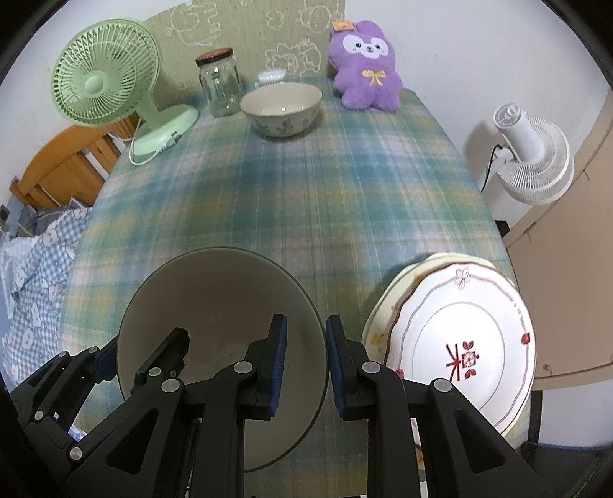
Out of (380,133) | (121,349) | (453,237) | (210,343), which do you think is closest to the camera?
(121,349)

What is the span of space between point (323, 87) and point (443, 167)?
31.6cm

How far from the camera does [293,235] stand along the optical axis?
0.265 metres

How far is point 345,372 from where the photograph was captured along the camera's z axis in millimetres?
74

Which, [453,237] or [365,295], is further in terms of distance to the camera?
[453,237]

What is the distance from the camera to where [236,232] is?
0.271 meters

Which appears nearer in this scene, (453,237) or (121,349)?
(121,349)

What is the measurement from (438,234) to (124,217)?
1.515 ft

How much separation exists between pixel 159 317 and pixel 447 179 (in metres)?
0.386

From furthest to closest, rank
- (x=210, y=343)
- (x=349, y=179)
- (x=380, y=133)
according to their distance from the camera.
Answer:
(x=380, y=133)
(x=349, y=179)
(x=210, y=343)

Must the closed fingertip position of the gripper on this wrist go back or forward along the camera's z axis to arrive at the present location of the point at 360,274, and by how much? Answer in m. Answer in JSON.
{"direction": "forward", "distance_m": 0.112}

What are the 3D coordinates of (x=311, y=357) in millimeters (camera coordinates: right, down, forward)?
(3, 45, 105)

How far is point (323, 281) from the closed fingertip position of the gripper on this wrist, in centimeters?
11.4

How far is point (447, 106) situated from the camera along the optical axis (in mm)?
463

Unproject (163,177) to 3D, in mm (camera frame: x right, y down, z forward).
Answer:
(-236, -142, 327)

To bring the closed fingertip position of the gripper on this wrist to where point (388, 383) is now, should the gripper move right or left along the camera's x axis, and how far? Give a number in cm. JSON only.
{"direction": "right", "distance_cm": 2.6}

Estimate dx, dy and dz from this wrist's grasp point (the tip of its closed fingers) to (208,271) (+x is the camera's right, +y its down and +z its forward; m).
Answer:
(-0.059, -0.031, 0.005)

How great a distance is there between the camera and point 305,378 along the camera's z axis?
0.104 metres

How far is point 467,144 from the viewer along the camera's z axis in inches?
22.49

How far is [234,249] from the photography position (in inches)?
5.09

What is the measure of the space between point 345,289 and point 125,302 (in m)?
0.276

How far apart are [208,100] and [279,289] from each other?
43.5 centimetres

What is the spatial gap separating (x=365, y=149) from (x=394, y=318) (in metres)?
0.260

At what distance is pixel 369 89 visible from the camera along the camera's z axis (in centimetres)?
33.2

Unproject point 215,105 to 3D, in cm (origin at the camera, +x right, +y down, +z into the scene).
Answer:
(-17.3, -30.5, 36.3)

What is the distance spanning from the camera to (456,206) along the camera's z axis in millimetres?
273

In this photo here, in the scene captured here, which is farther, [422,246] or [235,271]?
[422,246]
